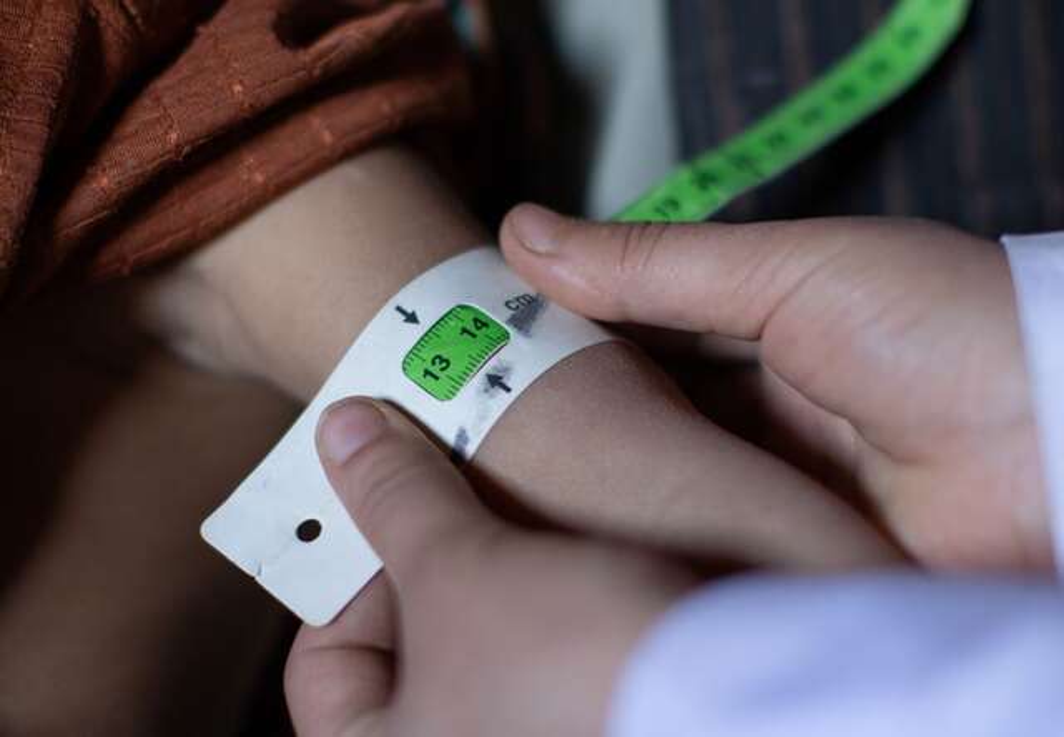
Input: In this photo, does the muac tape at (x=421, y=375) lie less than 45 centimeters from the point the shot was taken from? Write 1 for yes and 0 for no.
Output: 1
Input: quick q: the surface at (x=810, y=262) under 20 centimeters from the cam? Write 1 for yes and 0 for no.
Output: 0
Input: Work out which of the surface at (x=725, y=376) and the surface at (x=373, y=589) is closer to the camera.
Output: The surface at (x=373, y=589).
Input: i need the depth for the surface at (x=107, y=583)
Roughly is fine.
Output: ~31 centimeters.
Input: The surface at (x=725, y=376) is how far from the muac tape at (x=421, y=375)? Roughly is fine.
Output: ~8 centimeters.
